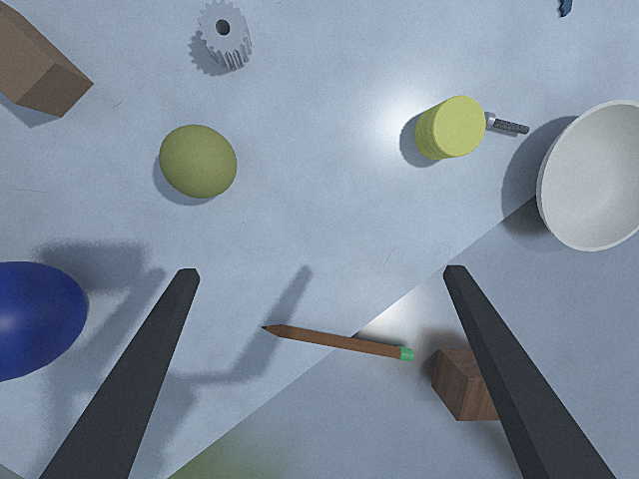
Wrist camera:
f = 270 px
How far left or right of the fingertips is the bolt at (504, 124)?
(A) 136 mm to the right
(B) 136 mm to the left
A
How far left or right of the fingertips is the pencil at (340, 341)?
17 mm to the right.
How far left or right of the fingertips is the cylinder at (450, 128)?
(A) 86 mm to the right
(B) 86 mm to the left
A
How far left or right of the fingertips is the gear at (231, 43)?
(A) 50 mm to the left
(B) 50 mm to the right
A
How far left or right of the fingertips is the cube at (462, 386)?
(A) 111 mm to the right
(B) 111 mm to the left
A
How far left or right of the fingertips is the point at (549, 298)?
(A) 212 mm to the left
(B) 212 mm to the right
B
